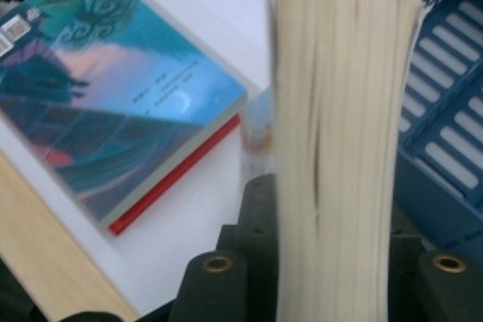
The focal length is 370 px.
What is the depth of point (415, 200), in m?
0.294
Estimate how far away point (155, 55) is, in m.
0.344
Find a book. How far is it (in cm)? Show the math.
Pixel: (119, 103)
Endpoints: (31, 148), (167, 22)
Size in pixels = sqrt((167 - 31)^2 + (148 - 22)^2) = 185 px
True size: about 16.9 cm
Distance = focal length * true size / size in pixels = 370 * 16.9 / 185 = 33.8 cm
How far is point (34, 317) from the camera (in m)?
0.414
